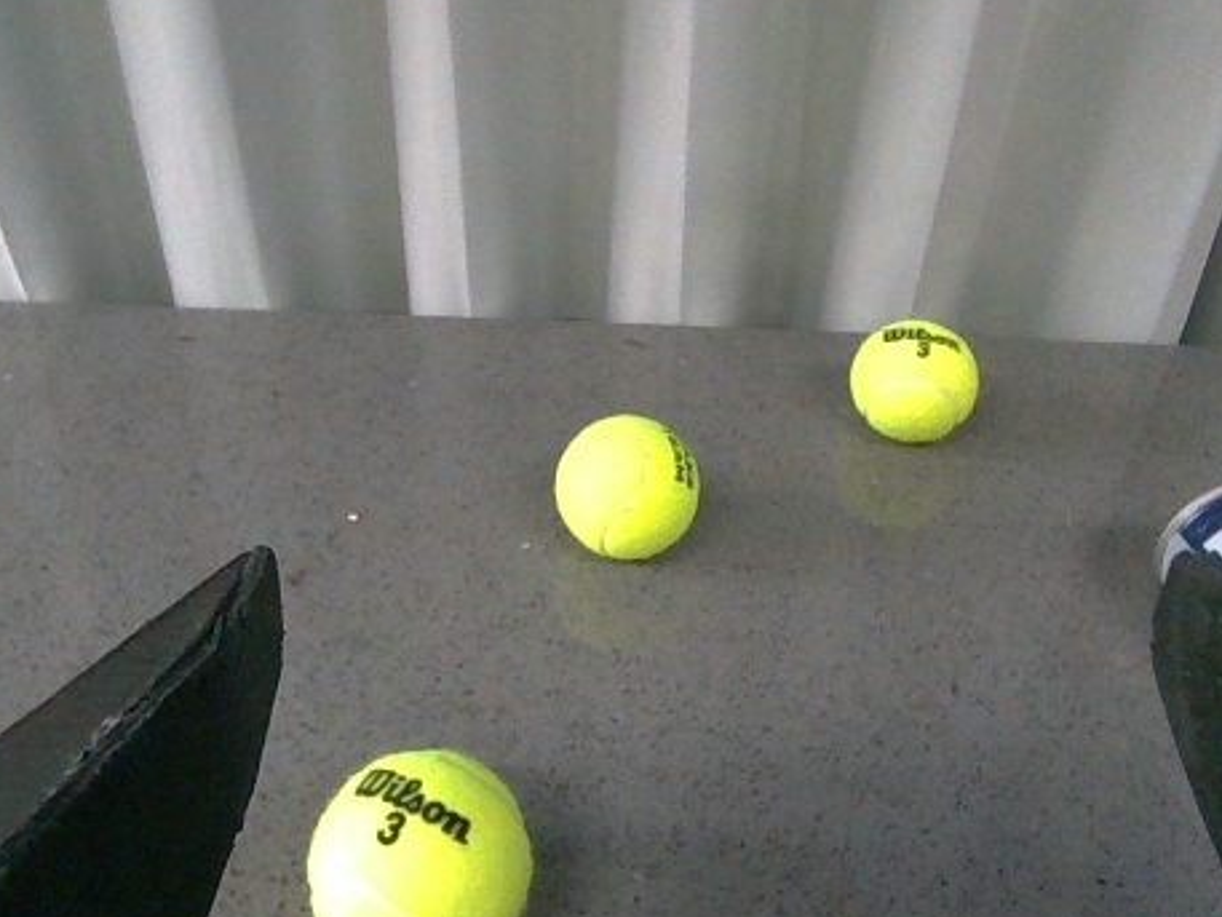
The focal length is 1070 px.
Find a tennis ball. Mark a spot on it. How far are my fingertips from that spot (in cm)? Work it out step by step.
Where the fingertips would meet: pixel (704, 596), depth ≈ 10.2 cm
Tennis ball: pixel (627, 487), depth ≈ 47.4 cm
Ahead = object depth − fingertip depth = 47.4 − 10.2 = 37.2 cm
Right of the fingertips ≈ -0.2 cm
Down from the fingertips ≈ 3.0 cm
Total distance = √(ahead² + right² + down²) = √(37.2² + (-0.2)² + 3.0²) = 37.3 cm
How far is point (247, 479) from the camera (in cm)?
54.3
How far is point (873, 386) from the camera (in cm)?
58.7
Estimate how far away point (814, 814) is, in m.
0.395
